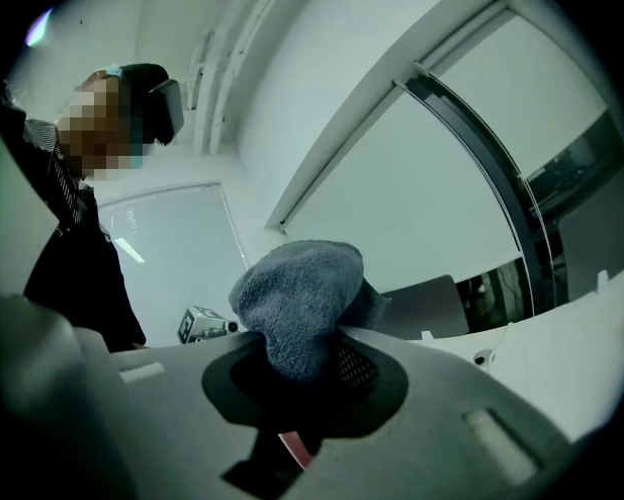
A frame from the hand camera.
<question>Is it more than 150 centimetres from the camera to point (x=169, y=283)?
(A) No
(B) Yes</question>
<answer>A</answer>
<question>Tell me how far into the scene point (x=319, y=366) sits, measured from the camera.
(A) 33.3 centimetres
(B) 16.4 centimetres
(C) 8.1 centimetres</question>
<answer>C</answer>
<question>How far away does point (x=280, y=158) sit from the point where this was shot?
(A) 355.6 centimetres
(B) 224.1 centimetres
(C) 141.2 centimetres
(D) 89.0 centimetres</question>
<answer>D</answer>
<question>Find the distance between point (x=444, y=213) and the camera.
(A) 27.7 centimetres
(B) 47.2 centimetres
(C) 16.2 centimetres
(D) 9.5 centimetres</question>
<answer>B</answer>
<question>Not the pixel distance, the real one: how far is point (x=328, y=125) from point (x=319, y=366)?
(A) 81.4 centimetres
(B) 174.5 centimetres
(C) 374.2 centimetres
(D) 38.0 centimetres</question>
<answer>A</answer>
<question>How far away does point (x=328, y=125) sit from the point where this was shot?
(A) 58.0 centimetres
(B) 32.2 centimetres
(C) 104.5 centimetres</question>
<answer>A</answer>
